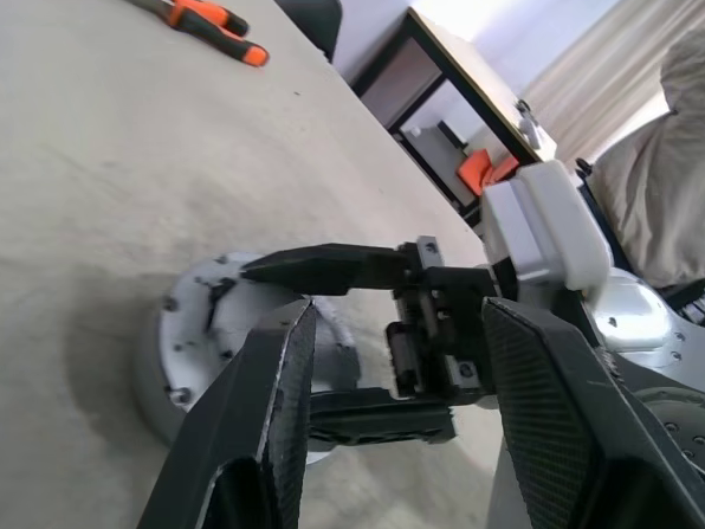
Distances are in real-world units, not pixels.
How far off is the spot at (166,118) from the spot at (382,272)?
It's about 17.4 centimetres.
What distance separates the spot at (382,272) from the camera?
Approximately 21.4 centimetres.
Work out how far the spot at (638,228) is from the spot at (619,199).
roughly 7.3 centimetres
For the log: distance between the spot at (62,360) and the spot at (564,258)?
I'd say 17.2 centimetres.
